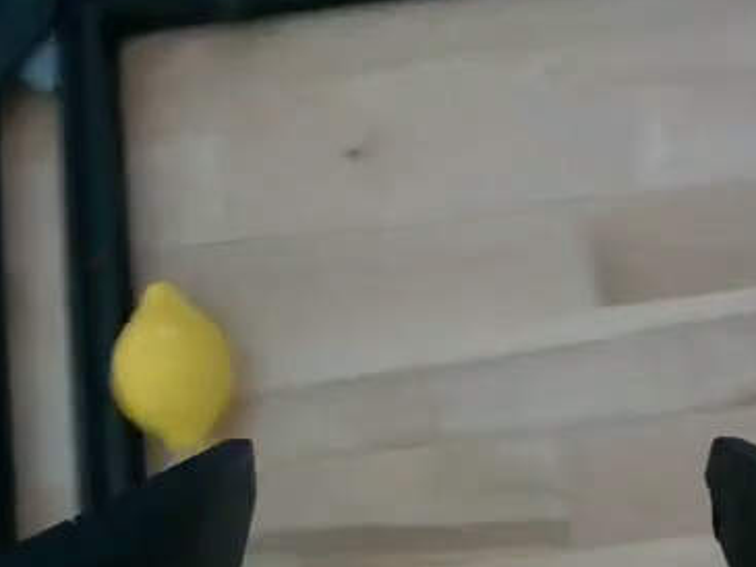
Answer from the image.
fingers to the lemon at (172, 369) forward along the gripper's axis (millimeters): 122
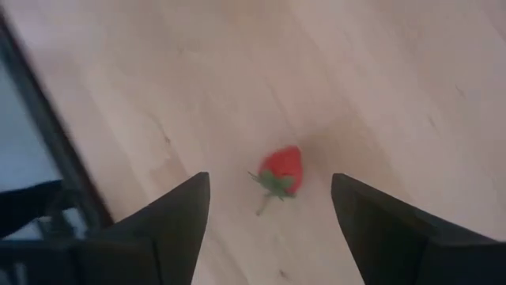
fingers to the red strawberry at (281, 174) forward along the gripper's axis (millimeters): 62
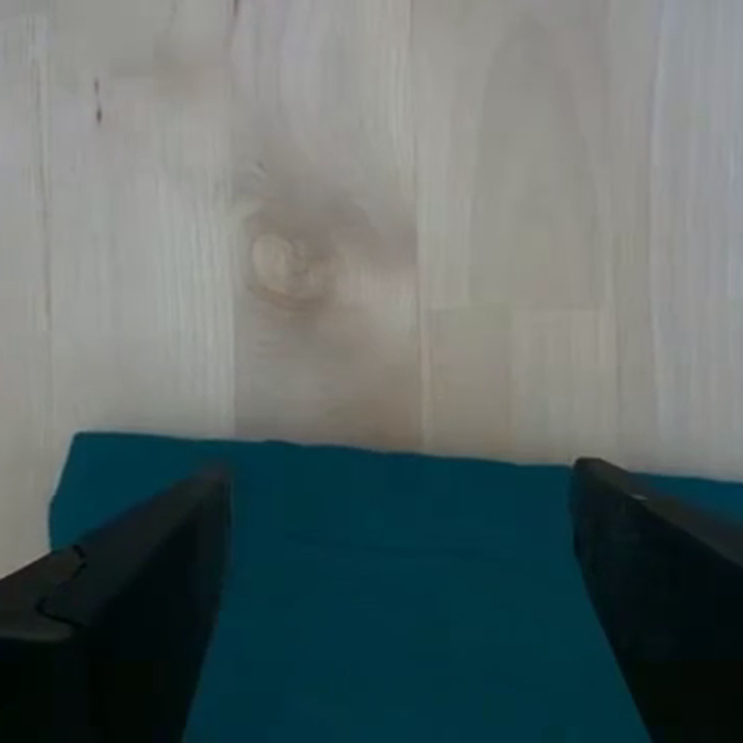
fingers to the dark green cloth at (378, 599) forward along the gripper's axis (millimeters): 27
